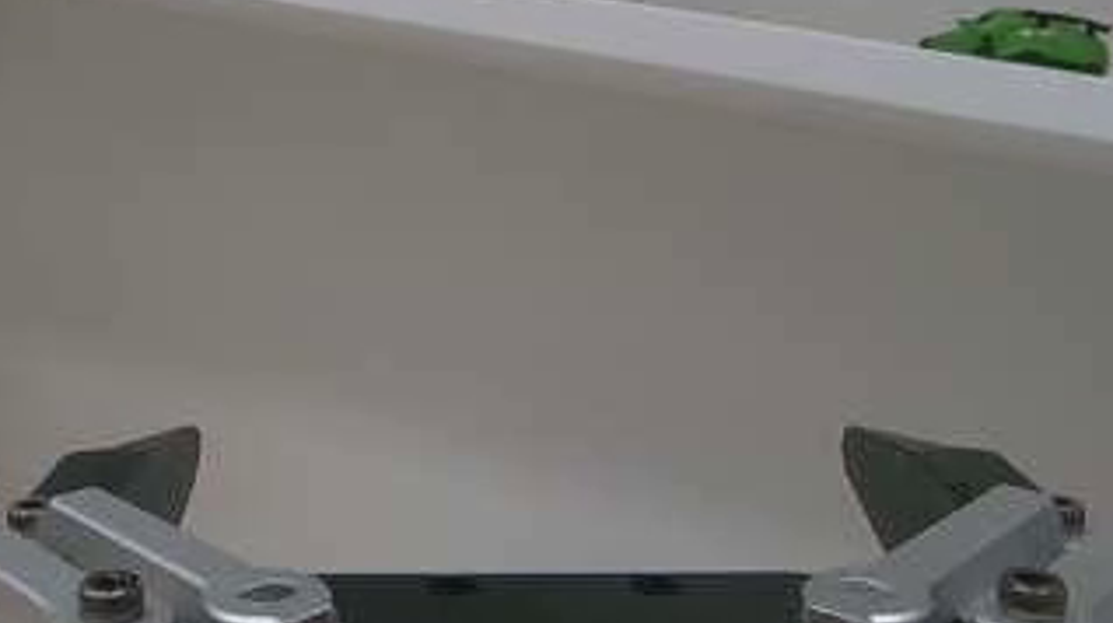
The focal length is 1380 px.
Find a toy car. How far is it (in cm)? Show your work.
Pixel: (1002, 33)
Endpoints: (952, 25), (1108, 49)
Span in the image = √((1108 − 952)² + (49 − 25)²) = 158 px
True span ≈ 5.0 cm
Depth = focal length × true span ÷ span in the image = 1380 × 5.0 ÷ 158 = 43.7 cm
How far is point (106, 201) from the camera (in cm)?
75.7
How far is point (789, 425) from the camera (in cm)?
63.6
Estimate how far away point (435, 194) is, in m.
0.697
